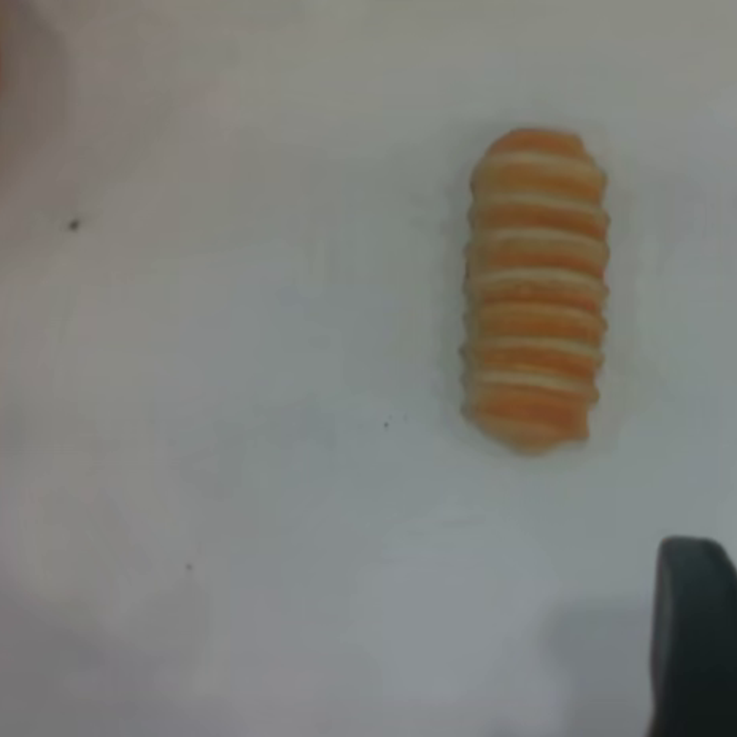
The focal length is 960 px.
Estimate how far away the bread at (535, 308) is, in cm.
43.1
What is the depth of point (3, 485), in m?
0.425
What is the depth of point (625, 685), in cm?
40.3
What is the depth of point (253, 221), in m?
0.456
